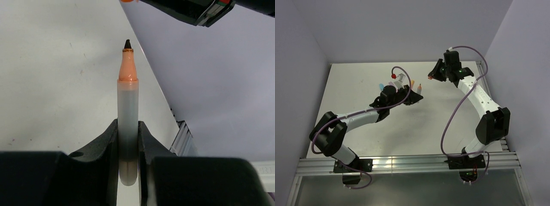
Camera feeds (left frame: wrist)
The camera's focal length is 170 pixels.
What's farther from the viewpoint: pixel (x=12, y=56) or the whitish pen at (x=128, y=116)? Tell me briefly.
=> Pixel (x=12, y=56).
What's farther from the viewpoint: pixel (x=54, y=137) or pixel (x=217, y=102)? Tell me briefly.
=> Pixel (x=217, y=102).
What's farther from the viewpoint: pixel (x=256, y=30) or pixel (x=65, y=41)? Tell me briefly.
=> Pixel (x=256, y=30).
What's farther from the viewpoint: pixel (x=56, y=7) or pixel (x=265, y=198)? Tell me briefly.
=> Pixel (x=56, y=7).
